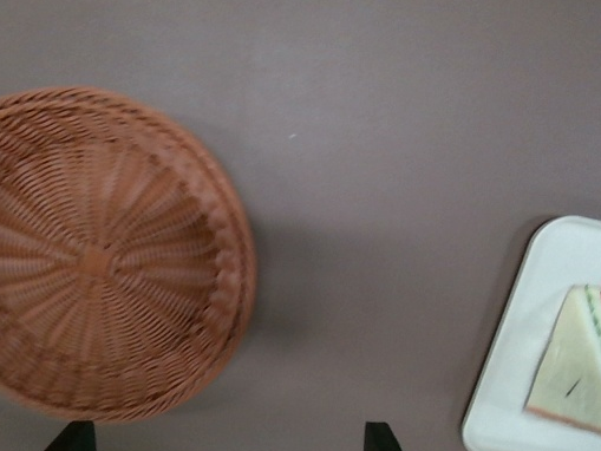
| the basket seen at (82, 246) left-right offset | 15.8 cm to the left |
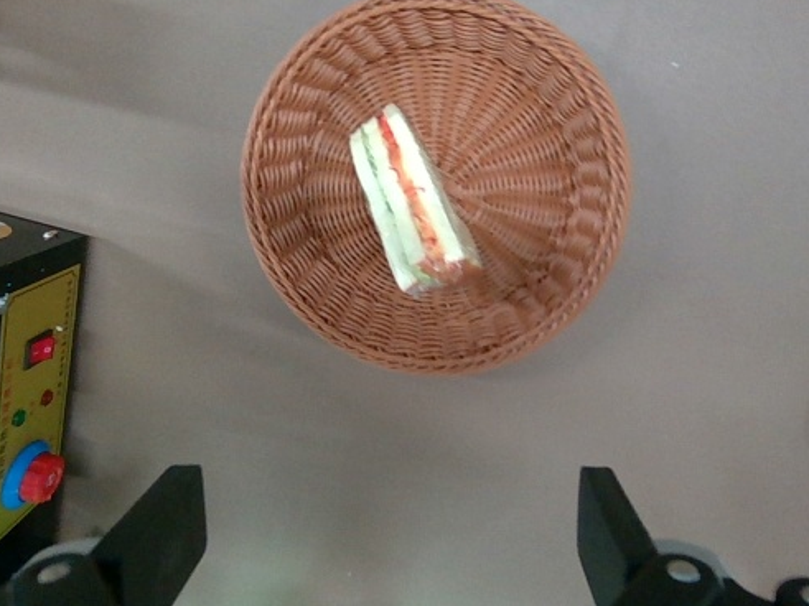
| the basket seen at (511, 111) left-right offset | 6.7 cm to the right |
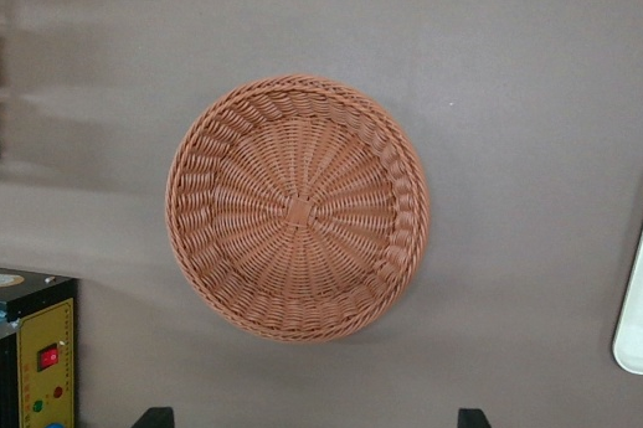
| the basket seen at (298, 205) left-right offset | 5.3 cm to the left |
